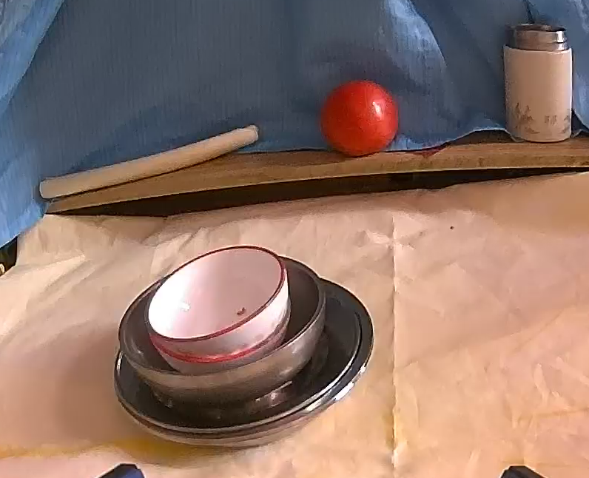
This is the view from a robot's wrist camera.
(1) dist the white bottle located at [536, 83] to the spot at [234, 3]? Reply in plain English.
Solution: Estimated: 30.1 cm.
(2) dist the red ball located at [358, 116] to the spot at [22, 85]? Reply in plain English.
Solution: Estimated: 34.2 cm.
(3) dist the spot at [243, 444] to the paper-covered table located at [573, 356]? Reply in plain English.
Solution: Estimated: 21.8 cm.
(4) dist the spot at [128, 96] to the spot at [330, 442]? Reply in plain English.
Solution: Estimated: 42.5 cm.
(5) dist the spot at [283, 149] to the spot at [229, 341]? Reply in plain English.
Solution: Estimated: 30.5 cm.
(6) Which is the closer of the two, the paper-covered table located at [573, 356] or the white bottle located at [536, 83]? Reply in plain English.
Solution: Looks like the paper-covered table.
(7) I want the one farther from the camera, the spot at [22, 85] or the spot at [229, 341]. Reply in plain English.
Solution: The spot at [22, 85] is farther.
